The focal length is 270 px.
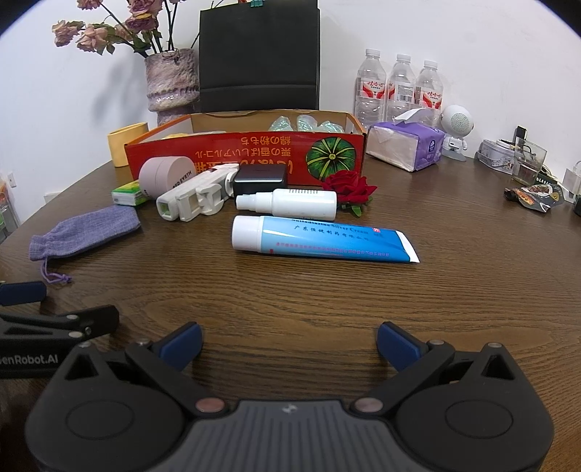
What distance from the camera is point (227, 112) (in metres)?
0.46

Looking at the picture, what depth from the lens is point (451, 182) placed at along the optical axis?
37.3 centimetres

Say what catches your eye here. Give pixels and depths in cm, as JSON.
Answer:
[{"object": "red cardboard box", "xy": [243, 154], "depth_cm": 30.3}, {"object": "red rose", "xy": [350, 187], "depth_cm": 25.3}, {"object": "black charger", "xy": [260, 180], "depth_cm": 26.3}, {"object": "blue cream tube", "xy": [320, 240], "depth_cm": 20.0}, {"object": "purple drawstring pouch", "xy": [87, 232], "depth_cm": 23.9}, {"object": "small white speaker", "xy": [456, 127], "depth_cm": 47.0}]

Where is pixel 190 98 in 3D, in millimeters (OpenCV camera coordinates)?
(-230, -371, 502)

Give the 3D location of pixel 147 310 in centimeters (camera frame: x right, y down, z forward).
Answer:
(-9.9, 3.4, 16.6)

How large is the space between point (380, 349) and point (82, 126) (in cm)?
105.7

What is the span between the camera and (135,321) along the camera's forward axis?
0.517 ft

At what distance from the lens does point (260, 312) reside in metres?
0.17

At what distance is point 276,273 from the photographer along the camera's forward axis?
19.8 centimetres

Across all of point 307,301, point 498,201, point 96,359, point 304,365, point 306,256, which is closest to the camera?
point 96,359

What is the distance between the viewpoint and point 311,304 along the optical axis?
17.4cm

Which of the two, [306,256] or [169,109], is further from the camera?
[169,109]

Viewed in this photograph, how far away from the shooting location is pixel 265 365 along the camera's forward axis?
0.14 m

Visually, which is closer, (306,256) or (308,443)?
(308,443)

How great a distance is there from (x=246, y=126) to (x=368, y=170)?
0.26 metres

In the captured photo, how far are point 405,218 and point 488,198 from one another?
0.21 m

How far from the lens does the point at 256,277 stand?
0.638ft

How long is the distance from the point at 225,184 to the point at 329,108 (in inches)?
16.93
